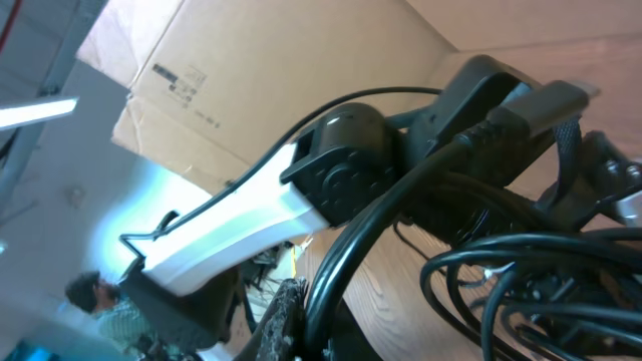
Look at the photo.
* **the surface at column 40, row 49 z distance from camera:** 2.717 meters.
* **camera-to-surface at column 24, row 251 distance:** 3.129 meters.
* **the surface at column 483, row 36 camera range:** 0.697 meters.
